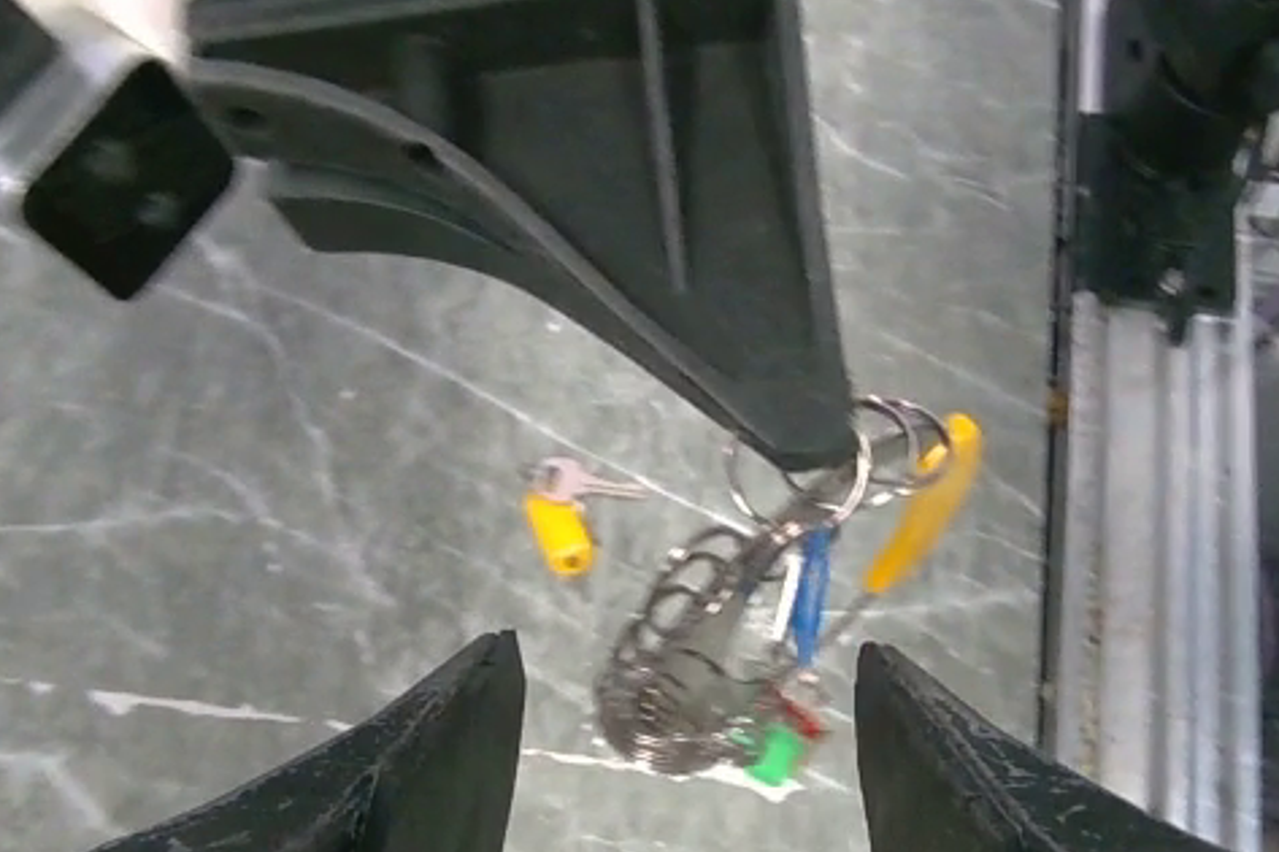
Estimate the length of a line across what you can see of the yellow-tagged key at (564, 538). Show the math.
Actual size ≈ 4.1 cm
Edges: (548, 497), (578, 575)
Apparent size = √((578 − 548)² + (575 − 497)²) = 84 px
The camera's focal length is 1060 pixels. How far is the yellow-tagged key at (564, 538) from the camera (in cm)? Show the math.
Distance = focal length × actual size / apparent size = 1060 × 4.1 / 84 = 51.7 cm
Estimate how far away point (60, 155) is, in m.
0.191
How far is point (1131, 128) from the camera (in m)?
0.540
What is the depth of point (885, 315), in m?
0.541
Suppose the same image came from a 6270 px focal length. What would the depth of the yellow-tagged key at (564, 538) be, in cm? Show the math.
Distance = focal length × actual size / apparent size = 6270 × 4.1 / 84 = 306.0 cm
